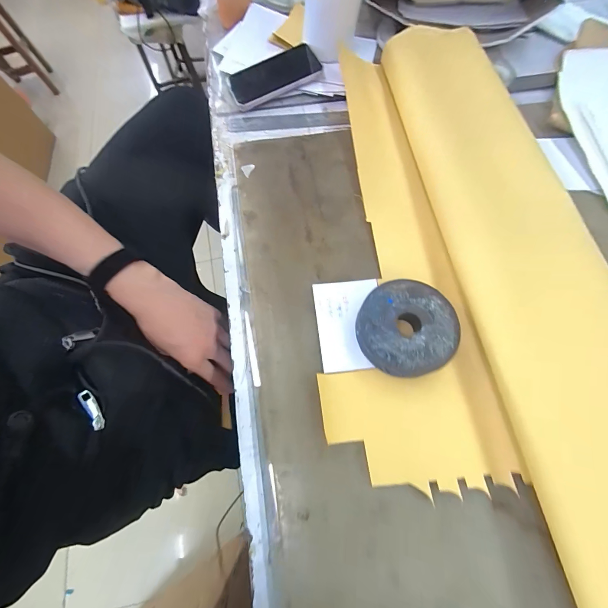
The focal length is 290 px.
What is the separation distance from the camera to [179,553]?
1.097 meters

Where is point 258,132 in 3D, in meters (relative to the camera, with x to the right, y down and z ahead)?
(-0.072, -0.271, 0.453)

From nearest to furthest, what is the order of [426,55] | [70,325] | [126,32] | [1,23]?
[70,325] → [426,55] → [126,32] → [1,23]

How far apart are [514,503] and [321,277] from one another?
28.1cm

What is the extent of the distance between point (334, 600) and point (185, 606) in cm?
70.3

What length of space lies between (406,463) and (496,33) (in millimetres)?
713

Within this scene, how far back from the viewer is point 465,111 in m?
0.448

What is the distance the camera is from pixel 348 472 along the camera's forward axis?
268 mm

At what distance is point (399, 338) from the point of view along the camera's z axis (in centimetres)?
28.7

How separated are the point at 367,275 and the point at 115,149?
1.733ft

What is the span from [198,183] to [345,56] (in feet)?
1.109

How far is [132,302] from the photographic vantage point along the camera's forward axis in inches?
13.00

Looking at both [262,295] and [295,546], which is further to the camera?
[262,295]

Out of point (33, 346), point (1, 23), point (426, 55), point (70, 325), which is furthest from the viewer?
point (1, 23)

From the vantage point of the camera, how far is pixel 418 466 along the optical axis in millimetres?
268

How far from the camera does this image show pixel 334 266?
1.141 feet

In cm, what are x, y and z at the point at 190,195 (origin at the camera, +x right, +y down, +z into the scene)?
(-23.1, -22.1, 58.3)

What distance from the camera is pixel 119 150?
1.740 feet

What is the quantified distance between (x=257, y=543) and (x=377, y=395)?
0.176 metres

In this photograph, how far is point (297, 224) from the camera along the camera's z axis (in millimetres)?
374

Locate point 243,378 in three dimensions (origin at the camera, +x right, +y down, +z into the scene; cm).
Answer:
(-6.7, 8.2, 31.6)

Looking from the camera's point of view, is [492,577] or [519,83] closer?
[492,577]

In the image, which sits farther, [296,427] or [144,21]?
[144,21]
